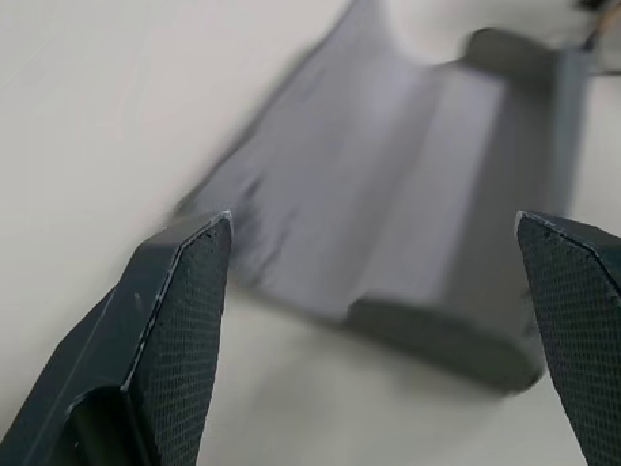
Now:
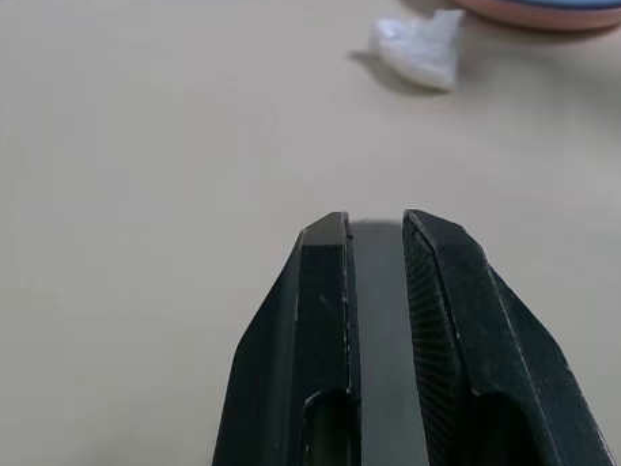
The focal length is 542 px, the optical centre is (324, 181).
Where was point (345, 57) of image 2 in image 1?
out of view
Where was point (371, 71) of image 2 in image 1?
out of view
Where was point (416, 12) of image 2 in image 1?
out of view
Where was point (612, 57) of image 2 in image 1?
out of view
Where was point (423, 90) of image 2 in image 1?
out of view
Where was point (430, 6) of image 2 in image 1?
out of view
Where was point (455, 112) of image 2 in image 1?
out of view
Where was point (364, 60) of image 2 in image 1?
out of view
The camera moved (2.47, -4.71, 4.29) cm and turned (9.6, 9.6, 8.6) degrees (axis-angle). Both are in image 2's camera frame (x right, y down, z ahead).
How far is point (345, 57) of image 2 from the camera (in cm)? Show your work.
In image 1: out of view, so can't triangulate
Depth by eye ≈ 37.2 cm
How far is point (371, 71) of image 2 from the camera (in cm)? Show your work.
In image 1: out of view, so can't triangulate
Depth by eye ≈ 35.7 cm
